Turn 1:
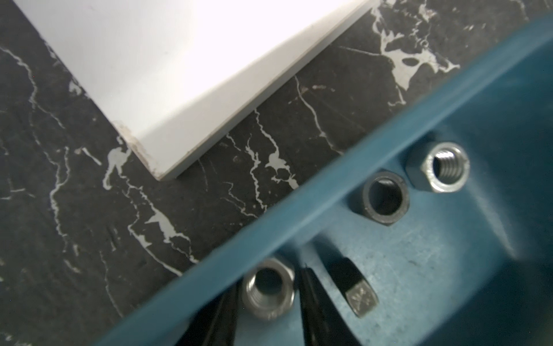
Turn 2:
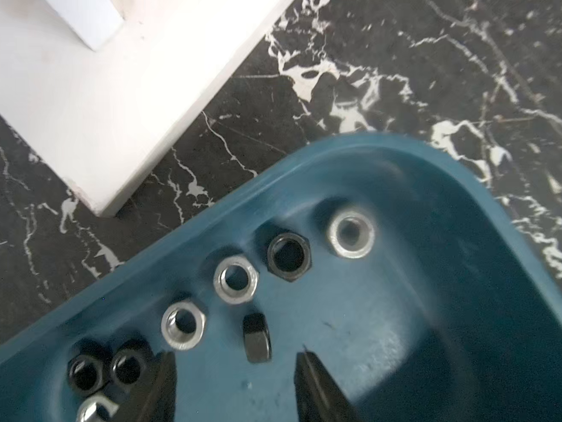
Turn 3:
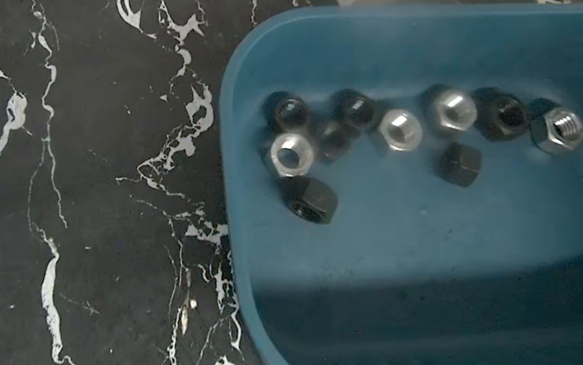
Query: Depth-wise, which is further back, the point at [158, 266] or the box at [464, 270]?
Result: The box at [464, 270]
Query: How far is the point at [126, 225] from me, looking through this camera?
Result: Approximately 9.3 inches
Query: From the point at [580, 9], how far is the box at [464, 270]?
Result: Approximately 5.4 inches
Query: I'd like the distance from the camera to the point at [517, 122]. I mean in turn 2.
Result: Approximately 7.1 inches
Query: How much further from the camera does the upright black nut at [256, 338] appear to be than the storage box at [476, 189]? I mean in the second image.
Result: Approximately 1.4 inches
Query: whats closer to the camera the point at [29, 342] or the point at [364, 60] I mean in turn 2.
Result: The point at [29, 342]
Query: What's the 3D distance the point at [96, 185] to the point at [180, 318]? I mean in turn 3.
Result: Approximately 3.2 inches
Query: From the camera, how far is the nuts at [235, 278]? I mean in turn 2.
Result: Approximately 6.4 inches
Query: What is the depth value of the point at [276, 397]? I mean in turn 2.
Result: Approximately 6.4 inches
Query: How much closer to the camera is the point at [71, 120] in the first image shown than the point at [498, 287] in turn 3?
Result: 7.4 inches
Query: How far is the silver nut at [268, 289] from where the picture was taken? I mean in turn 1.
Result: Approximately 3.9 inches
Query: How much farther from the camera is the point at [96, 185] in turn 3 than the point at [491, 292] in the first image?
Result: 5.1 inches
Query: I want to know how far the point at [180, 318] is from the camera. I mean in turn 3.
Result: Approximately 9.2 inches
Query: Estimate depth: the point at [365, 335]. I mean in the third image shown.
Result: Approximately 10.1 inches
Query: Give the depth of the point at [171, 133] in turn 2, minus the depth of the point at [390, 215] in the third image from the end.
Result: 2.6 inches
